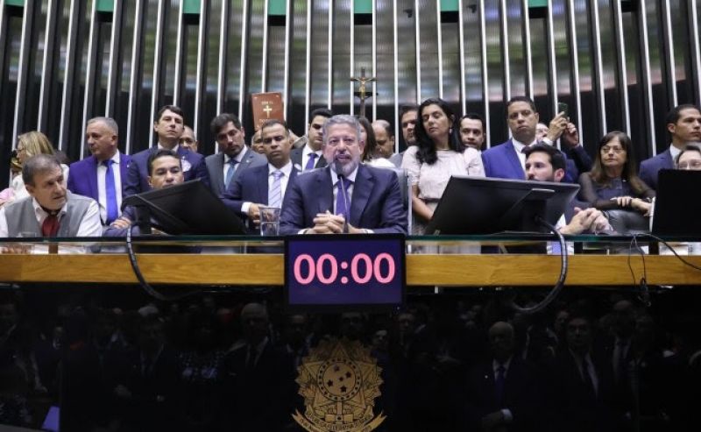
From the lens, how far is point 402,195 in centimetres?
296

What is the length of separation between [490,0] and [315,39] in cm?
195

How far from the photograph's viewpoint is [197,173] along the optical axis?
13.1ft

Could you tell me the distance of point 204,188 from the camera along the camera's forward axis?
80.7 inches

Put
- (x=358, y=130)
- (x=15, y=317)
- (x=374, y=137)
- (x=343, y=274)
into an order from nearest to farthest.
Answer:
(x=343, y=274), (x=15, y=317), (x=358, y=130), (x=374, y=137)

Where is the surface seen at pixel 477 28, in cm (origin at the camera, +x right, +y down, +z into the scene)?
(138, -204, 799)

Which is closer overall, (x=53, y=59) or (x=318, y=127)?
(x=318, y=127)

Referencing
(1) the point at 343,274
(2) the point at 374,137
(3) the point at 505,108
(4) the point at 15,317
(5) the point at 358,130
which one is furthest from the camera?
(3) the point at 505,108

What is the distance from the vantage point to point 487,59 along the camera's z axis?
790 cm

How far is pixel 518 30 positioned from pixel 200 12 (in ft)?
11.5

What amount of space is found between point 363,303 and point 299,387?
11.8 inches

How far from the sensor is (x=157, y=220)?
207 centimetres

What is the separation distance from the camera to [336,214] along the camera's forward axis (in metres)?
2.60

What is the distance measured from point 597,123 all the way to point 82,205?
5.87 meters

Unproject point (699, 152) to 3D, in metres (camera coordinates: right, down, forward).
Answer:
(1.50, -0.28, 3.17)

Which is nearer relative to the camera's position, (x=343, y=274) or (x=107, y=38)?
(x=343, y=274)

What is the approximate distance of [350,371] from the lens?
5.86 feet

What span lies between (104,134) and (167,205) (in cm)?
229

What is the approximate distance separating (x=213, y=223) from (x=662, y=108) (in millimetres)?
6406

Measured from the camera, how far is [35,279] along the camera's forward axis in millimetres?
1863

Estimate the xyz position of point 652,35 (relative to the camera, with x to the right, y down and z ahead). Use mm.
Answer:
(3110, -1860, 7582)

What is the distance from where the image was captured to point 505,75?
304 inches

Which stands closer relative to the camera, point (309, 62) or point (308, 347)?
point (308, 347)
